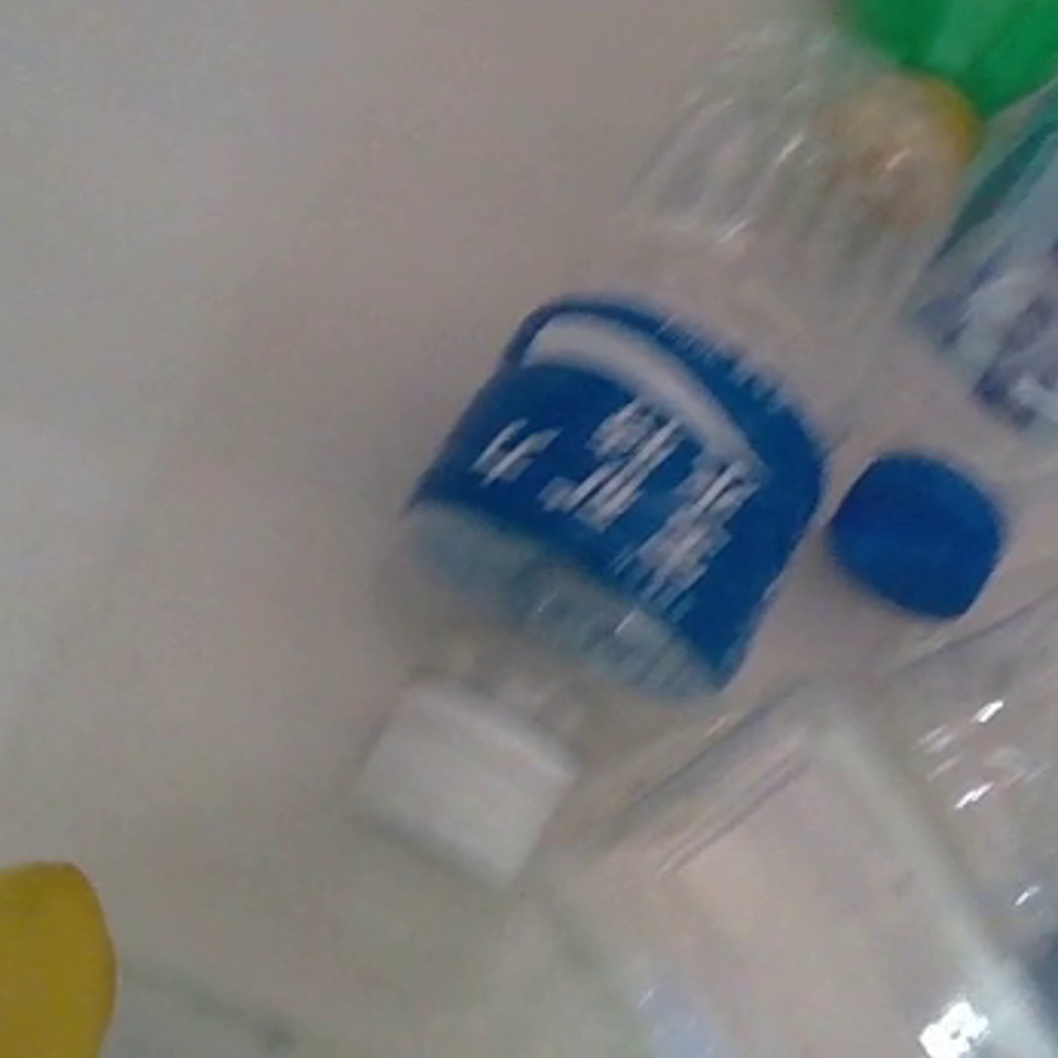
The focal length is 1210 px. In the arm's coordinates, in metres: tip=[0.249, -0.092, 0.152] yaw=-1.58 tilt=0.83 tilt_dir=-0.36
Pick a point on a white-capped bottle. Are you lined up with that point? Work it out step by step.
White-capped bottle: pixel (610, 512)
Spot straight below the gripper: (436, 897)
Offset right in the picture ≈ 0.012 m
Offset up in the picture ≈ 0.055 m
Picture right, in the arm's axes = (cos(yaw), sin(yaw)) = (cos(-1.58), sin(-1.58)) = (-0.009, -1.000)
Picture up, in the arm's axes = (-sin(yaw), cos(yaw)) = (1.000, -0.009)
Move = offset right × picture right + offset up × picture up = 0.012 × (-0.009, -1.000) + 0.055 × (1.000, -0.009) = (0.055, -0.012) m
Goal = tip + move = (0.249, -0.092) + (0.055, -0.012) = (0.304, -0.104) m
Length of the move = √(0.055² + (-0.012)²) = 0.056 m
Lined up (within 0.02 m)? 0.056 ≥ 0.02, so no
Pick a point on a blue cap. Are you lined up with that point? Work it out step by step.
Blue cap: pixel (915, 527)
Spot straight below the gripper: (436, 897)
Offset right in the picture ≈ 0.078 m
Offset up in the picture ≈ 0.066 m
Picture right, in the arm's axes = (cos(yaw), sin(yaw)) = (cos(-1.58), sin(-1.58)) = (-0.009, -1.000)
Picture up, in the arm's axes = (-sin(yaw), cos(yaw)) = (1.000, -0.009)
Move = offset right × picture right + offset up × picture up = 0.078 × (-0.009, -1.000) + 0.066 × (1.000, -0.009) = (0.065, -0.079) m
Goal = tip + move = (0.249, -0.092) + (0.065, -0.079) = (0.314, -0.171) m
Length of the move = √(0.065² + (-0.079)²) = 0.102 m
Lined up (within 0.02 m)? 0.102 ≥ 0.02, so no
